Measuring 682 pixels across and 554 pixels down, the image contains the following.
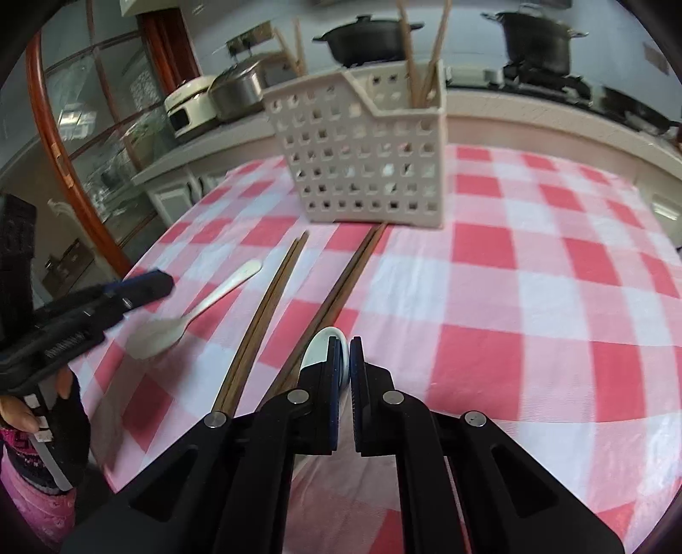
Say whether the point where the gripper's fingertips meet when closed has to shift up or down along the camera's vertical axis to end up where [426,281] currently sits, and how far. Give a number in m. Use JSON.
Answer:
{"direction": "up", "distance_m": 0.037}

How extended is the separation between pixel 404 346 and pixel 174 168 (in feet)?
2.86

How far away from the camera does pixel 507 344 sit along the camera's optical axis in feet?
0.45

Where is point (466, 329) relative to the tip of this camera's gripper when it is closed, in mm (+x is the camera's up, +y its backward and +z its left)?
(6, -24, -77)

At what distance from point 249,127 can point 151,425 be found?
0.56 m

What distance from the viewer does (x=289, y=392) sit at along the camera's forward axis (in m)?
0.08

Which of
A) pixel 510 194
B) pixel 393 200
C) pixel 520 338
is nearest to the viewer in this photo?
pixel 520 338

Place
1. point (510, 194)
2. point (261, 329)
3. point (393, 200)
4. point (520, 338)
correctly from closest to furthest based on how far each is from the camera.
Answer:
point (520, 338), point (261, 329), point (393, 200), point (510, 194)

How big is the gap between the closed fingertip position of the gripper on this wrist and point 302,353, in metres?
0.05

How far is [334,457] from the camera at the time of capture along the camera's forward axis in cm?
11.7

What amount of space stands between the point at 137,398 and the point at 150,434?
0.143 ft

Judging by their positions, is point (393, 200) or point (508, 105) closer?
point (393, 200)

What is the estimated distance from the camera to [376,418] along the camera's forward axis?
0.241ft

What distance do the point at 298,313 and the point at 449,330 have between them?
4.26 inches

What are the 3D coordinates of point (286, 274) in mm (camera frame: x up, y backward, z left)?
(7, -228, 49)

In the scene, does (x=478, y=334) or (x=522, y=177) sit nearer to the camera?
(x=478, y=334)

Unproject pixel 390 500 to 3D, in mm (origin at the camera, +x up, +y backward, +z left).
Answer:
(-107, -95, -23)

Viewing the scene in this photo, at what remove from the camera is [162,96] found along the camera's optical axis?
2.847ft

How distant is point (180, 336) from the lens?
8.13 inches

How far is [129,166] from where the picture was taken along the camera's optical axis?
2.869 feet

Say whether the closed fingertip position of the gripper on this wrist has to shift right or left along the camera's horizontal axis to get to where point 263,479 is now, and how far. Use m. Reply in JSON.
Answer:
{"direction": "left", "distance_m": 0.020}

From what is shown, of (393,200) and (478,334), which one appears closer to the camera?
(478,334)

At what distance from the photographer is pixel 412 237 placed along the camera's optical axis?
0.23 meters

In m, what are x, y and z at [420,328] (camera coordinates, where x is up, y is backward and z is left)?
(-0.030, -0.162, -0.050)

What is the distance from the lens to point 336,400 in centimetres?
8.0

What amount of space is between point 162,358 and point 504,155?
516 millimetres

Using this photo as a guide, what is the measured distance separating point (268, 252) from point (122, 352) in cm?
20.8
